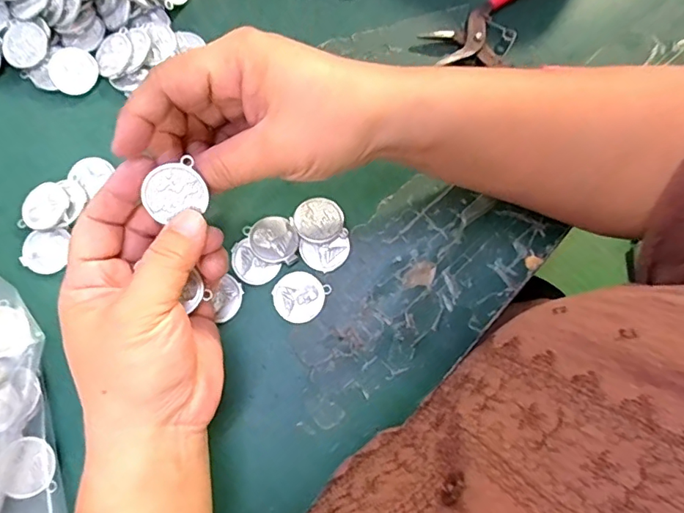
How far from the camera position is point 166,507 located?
0.212 m

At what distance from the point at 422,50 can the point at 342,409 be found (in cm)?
23.3

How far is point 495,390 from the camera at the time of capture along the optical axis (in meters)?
0.225

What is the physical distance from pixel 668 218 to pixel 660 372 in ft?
0.352

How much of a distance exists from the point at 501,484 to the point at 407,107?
0.155m

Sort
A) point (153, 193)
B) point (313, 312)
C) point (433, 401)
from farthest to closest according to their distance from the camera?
point (313, 312) > point (433, 401) > point (153, 193)

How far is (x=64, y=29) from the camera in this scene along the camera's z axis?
32.0 cm

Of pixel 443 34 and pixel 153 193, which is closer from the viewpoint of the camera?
pixel 153 193

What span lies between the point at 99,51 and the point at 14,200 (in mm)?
111

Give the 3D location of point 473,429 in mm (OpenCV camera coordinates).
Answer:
(53, 70, 213)

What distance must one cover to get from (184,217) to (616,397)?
0.190 m

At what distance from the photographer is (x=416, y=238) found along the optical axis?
31.1 cm

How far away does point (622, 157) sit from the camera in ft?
0.826

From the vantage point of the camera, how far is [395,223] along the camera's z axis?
31.2cm

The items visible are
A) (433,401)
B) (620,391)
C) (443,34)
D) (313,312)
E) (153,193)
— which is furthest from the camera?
(443,34)

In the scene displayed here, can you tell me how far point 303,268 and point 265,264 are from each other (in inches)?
0.89

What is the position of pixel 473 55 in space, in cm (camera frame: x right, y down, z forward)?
(8.4, -13.0, 33.1)

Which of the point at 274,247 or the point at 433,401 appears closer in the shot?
the point at 433,401

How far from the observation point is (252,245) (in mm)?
300

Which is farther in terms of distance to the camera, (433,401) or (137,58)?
(137,58)

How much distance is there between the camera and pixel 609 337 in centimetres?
21.0

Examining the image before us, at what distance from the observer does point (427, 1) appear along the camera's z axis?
34.8cm

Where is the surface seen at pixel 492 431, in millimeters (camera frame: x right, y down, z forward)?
(59, 70, 208)
